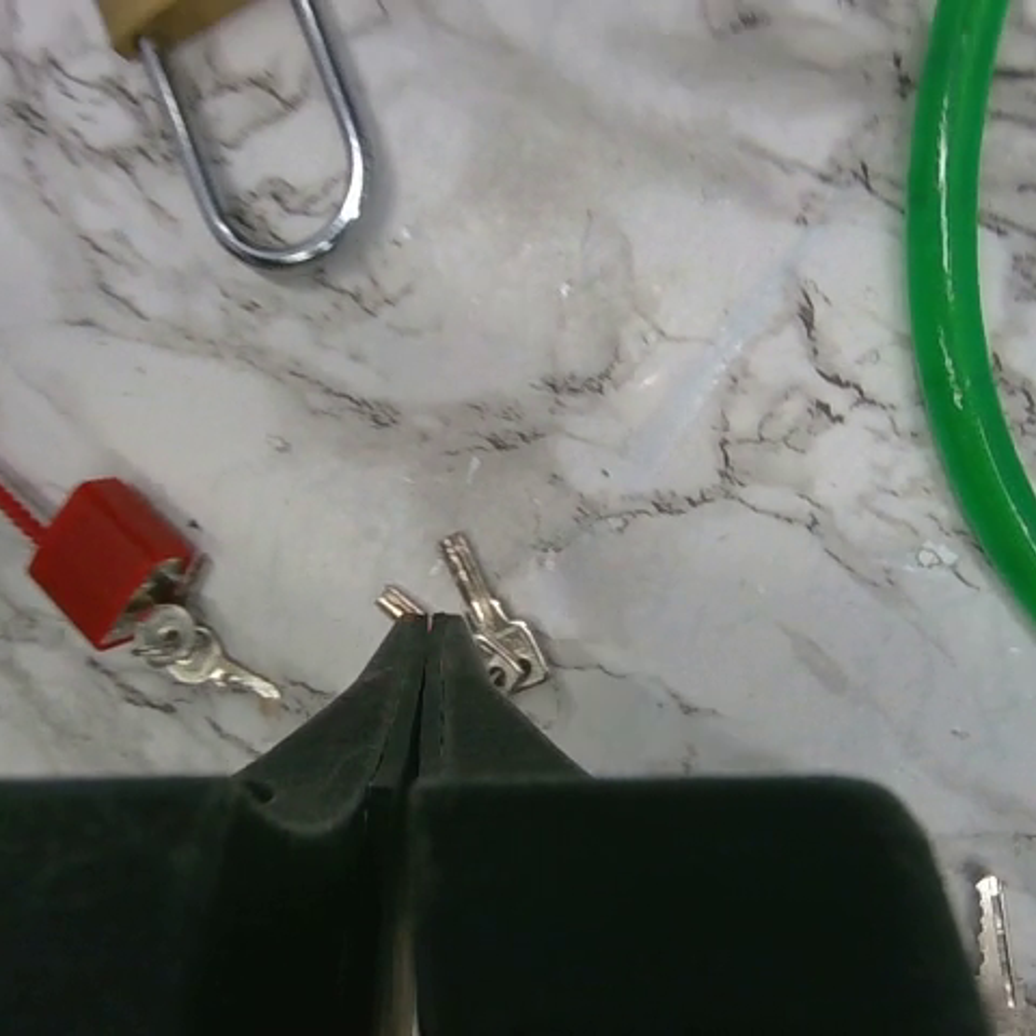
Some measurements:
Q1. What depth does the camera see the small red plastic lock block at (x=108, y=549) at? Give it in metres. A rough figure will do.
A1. Estimated at 0.21 metres.

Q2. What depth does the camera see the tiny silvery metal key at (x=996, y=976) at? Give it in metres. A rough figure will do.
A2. Estimated at 0.18 metres.

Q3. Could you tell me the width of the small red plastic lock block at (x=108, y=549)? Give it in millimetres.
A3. Best guess: 34 millimetres.

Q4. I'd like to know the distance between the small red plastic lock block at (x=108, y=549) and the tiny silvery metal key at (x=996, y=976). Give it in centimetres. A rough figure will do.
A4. About 22 centimetres apart.

